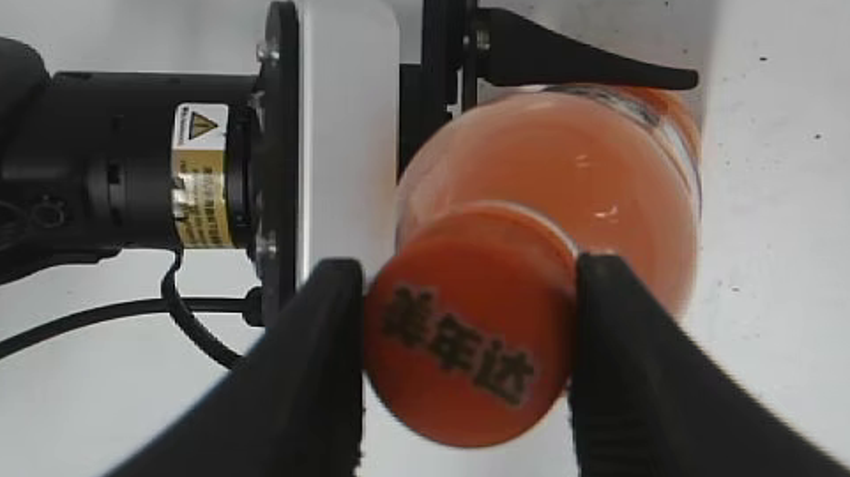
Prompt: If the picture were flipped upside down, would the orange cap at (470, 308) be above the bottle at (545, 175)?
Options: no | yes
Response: yes

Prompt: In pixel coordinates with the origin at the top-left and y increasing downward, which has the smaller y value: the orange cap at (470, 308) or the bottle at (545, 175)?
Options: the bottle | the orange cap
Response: the bottle

